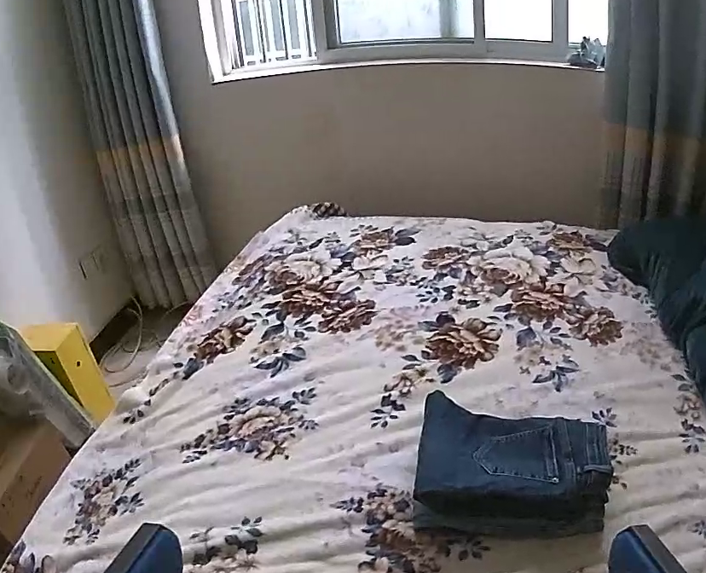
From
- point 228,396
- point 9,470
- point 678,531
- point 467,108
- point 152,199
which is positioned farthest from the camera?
point 152,199

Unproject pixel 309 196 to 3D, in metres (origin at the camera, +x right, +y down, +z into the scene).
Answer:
(-0.170, -0.355, 2.034)

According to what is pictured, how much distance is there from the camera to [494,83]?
1620 millimetres

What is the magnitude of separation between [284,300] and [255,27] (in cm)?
130.0

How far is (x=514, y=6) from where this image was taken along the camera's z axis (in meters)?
1.626

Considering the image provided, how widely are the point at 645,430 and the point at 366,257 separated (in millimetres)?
903

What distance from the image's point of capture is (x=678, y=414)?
2.853 feet

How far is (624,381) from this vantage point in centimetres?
96.4

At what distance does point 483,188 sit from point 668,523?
135.2 cm

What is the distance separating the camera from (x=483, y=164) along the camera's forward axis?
1.770 meters

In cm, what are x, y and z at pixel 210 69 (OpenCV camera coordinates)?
(-55.9, -86.1, 187.5)

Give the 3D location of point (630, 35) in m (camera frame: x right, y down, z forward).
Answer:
(0.823, -0.820, 1.328)

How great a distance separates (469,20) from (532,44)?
0.237 meters

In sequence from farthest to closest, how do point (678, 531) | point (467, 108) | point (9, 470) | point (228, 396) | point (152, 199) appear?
point (152, 199), point (467, 108), point (9, 470), point (228, 396), point (678, 531)

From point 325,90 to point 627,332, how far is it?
4.262 ft

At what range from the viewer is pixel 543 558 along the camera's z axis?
0.665 metres

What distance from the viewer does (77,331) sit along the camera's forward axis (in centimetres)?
165.6

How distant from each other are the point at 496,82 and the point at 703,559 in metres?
1.506

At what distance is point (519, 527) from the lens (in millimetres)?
696

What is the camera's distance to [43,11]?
1.620 meters

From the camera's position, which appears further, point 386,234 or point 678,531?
point 386,234

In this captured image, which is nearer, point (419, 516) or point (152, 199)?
point (419, 516)
